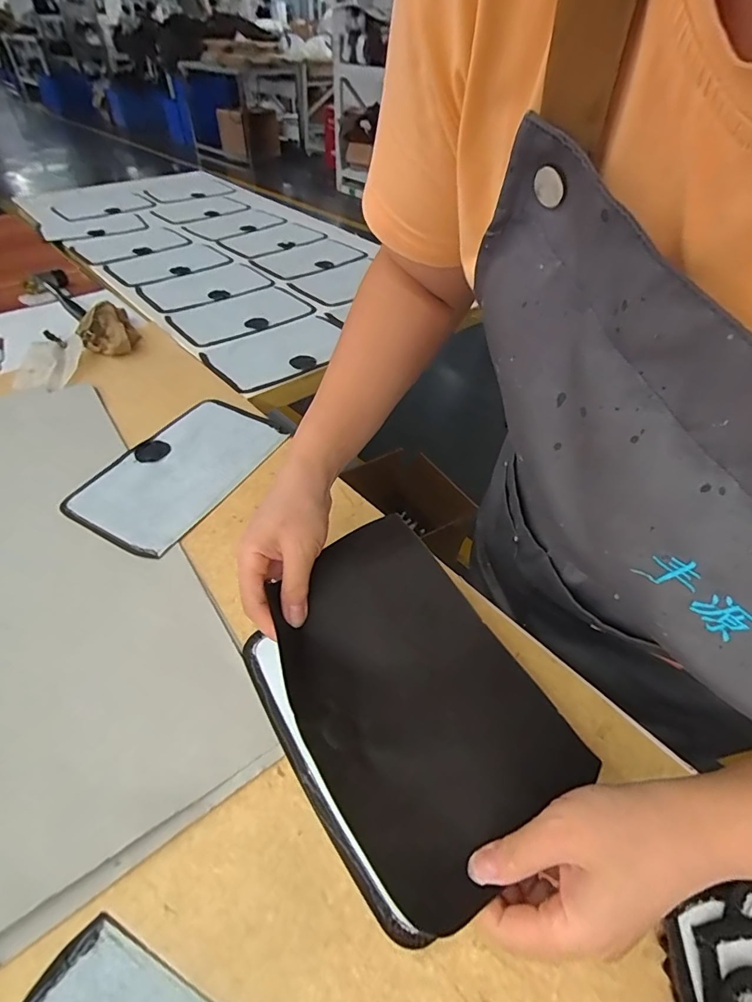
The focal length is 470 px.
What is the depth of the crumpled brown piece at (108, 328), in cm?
69.9
